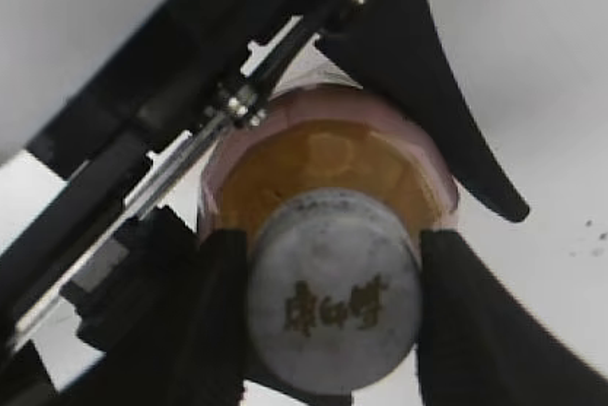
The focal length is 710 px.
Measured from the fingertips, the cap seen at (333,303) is 1.1 centimetres away.
